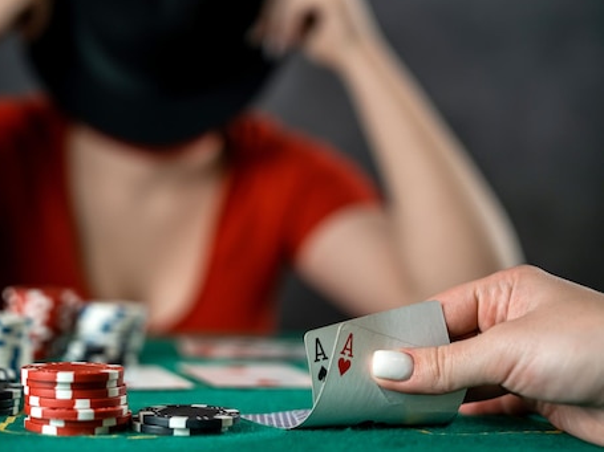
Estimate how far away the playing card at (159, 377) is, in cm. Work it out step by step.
Edges: (125, 383), (193, 383)
True span ≈ 3.1 cm
Apparent span = 193 - 125 = 68 px
Focal length ≈ 1760 px
Depth = focal length · true span / apparent span = 1760 · 3.1 / 68 = 80.2 cm
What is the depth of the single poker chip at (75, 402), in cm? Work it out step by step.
Edges: (24, 402), (127, 402)
True span ≈ 3.7 cm
Apparent span = 127 - 24 = 103 px
Depth = focal length · true span / apparent span = 1760 · 3.7 / 103 = 63.2 cm
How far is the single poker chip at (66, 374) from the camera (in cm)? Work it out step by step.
Edges: (21, 373), (123, 371)
True span ≈ 3.7 cm
Apparent span = √((123 - 21)² + (373 - 371)²) = 102 px
Depth = focal length · true span / apparent span = 1760 · 3.7 / 102 = 63.8 cm
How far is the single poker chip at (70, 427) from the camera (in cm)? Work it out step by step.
Edges: (24, 426), (127, 426)
True span ≈ 3.7 cm
Apparent span = 127 - 24 = 103 px
Depth = focal length · true span / apparent span = 1760 · 3.7 / 103 = 63.2 cm
